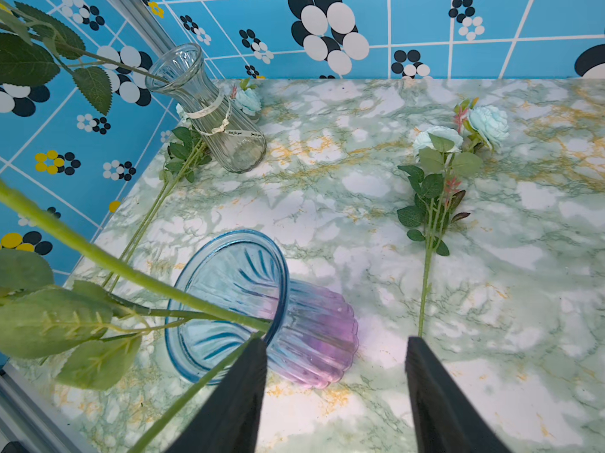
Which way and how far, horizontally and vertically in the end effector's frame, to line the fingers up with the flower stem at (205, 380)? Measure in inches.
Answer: left 3.1 inches, down 3.7 inches
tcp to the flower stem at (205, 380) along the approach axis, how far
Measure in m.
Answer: 0.049 metres
